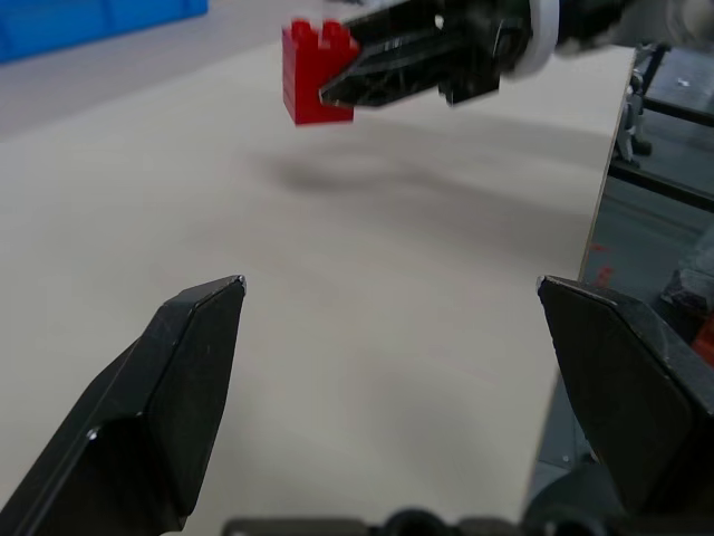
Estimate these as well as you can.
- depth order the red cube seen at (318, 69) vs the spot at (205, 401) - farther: The red cube seen at (318, 69).
